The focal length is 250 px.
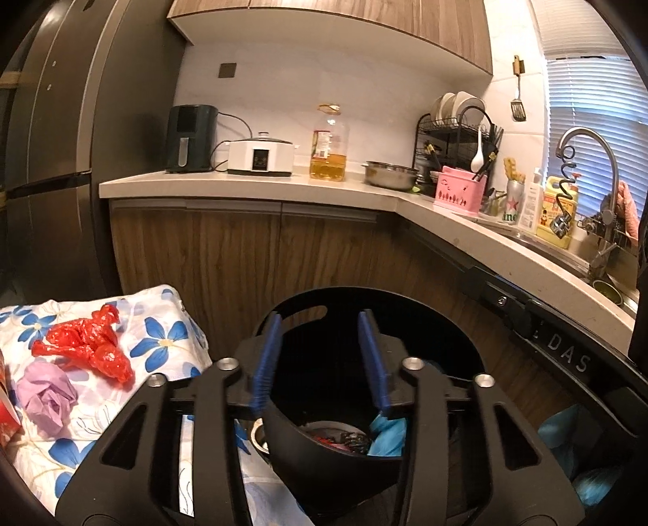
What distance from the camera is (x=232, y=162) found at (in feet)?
2.859

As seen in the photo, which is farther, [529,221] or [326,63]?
[326,63]

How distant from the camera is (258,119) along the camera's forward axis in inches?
41.55

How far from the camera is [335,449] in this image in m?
0.112

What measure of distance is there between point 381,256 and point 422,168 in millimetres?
747

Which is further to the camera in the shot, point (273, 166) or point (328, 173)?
point (328, 173)

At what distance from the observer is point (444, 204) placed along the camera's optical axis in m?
0.705

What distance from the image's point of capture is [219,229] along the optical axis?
0.693 metres

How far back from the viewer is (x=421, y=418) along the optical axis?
2.10 inches

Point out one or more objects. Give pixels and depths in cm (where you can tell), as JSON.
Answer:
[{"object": "lilac paper wad", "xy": [43, 399]}, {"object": "black trash bin", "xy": [404, 299], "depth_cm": 30.0}, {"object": "floral cloth", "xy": [162, 336], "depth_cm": 27.6}, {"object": "steel bowl", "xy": [391, 174], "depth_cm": 102.2}, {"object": "red crumpled bag", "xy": [87, 343]}, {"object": "countertop", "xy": [251, 184], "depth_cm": 64.7}]

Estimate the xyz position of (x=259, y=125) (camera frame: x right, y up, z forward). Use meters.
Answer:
(-0.303, 0.653, 1.067)

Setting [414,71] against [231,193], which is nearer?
[231,193]

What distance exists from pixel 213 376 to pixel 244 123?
1251 millimetres

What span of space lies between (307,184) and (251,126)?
2.158ft

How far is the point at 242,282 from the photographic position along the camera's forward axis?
2.514 feet

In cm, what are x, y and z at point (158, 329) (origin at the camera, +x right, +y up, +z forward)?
(-23.0, -10.3, 28.4)

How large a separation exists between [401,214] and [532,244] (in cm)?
49.2

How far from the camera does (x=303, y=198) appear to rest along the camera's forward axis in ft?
2.238
